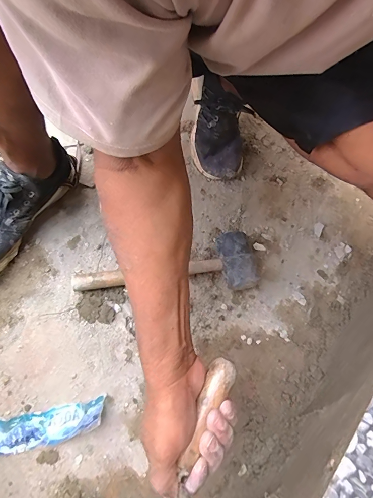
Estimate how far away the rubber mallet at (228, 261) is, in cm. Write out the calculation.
Endpoints: (72, 278), (259, 277)
Physical span ≈ 30.4 cm
Span in the image = √((259 - 72)² + (278 - 277)²) = 187 px
Focal length ≈ 330 px
Distance from the camera = focal length × physical span / span in the image = 330 × 30.4 / 187 = 53.6 cm
